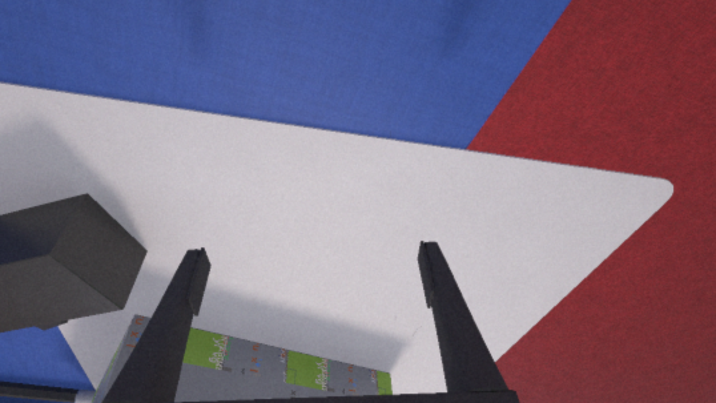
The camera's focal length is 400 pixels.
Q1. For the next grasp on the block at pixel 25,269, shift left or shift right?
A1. Left.

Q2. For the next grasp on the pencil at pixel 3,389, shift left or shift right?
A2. Left.

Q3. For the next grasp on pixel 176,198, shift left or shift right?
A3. Left.

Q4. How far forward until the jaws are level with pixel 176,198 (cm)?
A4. 4.1 cm.

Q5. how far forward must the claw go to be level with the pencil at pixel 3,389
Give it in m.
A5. 0.040 m.

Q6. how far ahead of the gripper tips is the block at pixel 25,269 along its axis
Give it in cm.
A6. 1.0 cm.

